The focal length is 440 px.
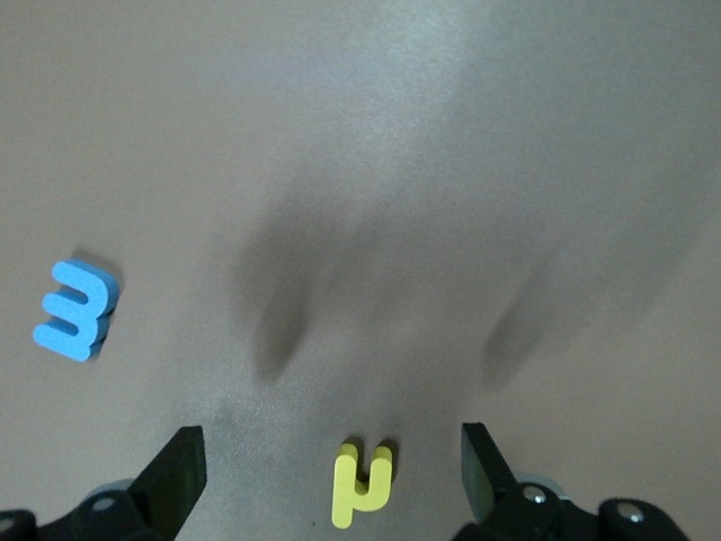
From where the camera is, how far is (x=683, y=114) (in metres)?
0.152

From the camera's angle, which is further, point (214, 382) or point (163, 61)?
point (214, 382)

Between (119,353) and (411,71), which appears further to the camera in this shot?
(119,353)

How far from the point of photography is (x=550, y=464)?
0.580ft

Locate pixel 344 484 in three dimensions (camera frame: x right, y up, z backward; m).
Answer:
(-0.008, -0.085, -0.175)

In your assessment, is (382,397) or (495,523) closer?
(495,523)

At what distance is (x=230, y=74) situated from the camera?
0.158m

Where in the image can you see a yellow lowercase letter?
(361, 486)

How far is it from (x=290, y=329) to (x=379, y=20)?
0.387 feet

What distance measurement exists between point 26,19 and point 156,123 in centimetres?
5.8

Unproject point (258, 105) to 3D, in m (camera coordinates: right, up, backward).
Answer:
(-0.038, 0.061, -0.159)

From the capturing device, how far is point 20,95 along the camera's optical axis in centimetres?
16.2

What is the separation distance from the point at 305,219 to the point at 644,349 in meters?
0.140

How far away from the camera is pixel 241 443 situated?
18.2cm

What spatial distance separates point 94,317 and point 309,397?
90 mm

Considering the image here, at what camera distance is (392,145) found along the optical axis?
15.9 centimetres

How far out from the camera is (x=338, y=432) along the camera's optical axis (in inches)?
7.05

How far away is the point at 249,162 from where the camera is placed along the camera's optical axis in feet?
0.533
